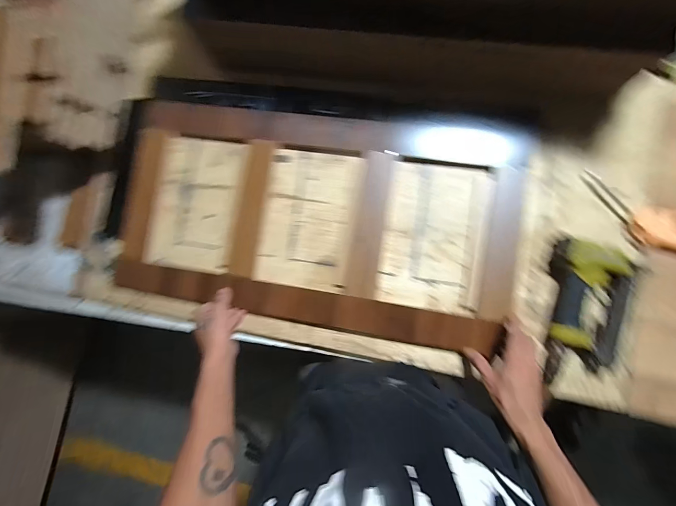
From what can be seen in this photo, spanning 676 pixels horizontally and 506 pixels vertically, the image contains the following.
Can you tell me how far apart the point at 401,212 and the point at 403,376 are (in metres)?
0.286

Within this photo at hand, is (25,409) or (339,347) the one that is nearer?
(339,347)

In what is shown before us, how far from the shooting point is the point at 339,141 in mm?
610

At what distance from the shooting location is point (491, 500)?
0.220 metres

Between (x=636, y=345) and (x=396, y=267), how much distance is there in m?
0.408

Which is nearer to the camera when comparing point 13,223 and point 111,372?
point 13,223

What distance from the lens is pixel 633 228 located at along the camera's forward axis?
52.4 cm

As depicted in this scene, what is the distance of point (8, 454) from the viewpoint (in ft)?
3.923

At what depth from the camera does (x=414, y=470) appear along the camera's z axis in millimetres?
263

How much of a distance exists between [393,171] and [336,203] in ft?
0.396

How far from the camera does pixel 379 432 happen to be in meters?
0.301

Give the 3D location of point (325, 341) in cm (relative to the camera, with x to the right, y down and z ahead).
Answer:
(-2.3, 16.4, 58.1)

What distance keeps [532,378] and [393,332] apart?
215mm

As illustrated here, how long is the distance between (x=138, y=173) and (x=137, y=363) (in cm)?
136.3

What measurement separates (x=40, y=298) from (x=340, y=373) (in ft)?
2.228

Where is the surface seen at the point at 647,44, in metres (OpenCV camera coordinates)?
(0.437, -0.295, 0.446)

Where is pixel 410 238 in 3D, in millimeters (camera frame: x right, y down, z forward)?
(133, -27, 580)

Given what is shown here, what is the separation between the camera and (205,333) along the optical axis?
49.3 centimetres

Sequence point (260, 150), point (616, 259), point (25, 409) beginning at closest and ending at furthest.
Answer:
point (616, 259)
point (260, 150)
point (25, 409)

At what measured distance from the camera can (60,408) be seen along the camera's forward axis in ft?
4.562

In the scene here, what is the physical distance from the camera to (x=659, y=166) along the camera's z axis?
0.535m

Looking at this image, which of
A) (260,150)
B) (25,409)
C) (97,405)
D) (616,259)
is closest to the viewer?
(616,259)

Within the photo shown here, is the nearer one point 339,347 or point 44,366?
point 339,347
